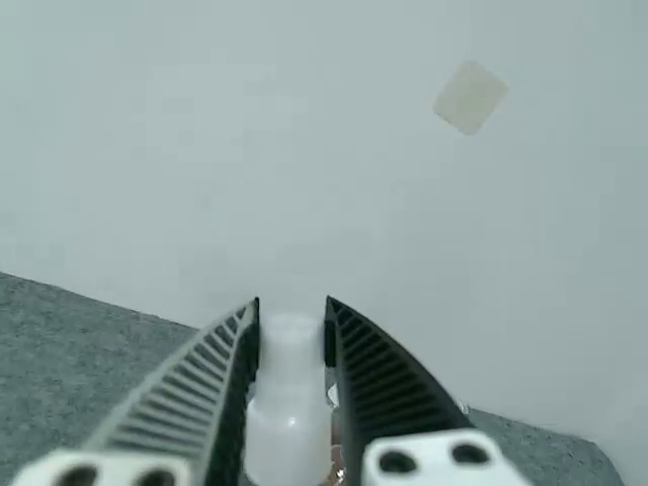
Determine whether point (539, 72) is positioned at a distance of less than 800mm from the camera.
Yes.

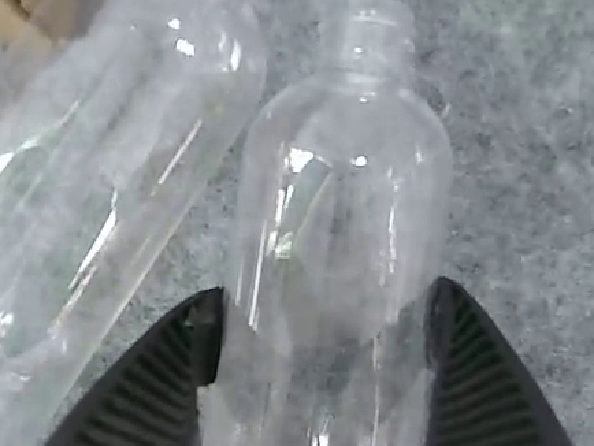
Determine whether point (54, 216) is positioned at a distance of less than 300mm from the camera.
Yes.

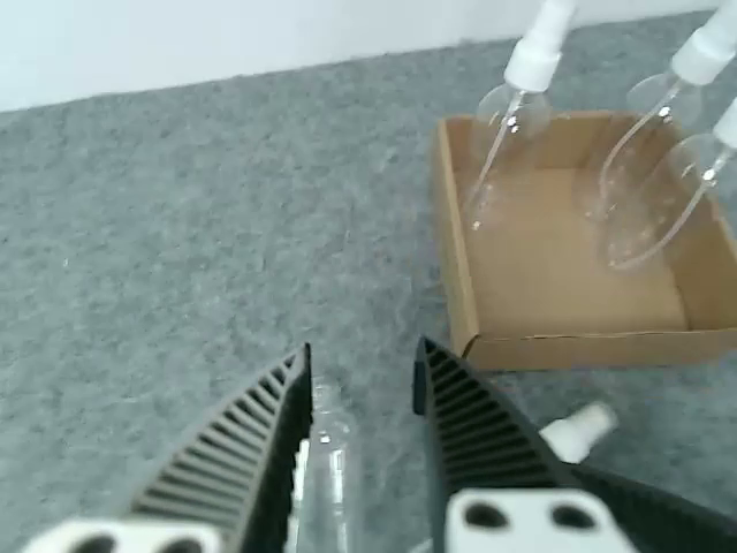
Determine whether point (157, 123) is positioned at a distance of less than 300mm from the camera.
No.

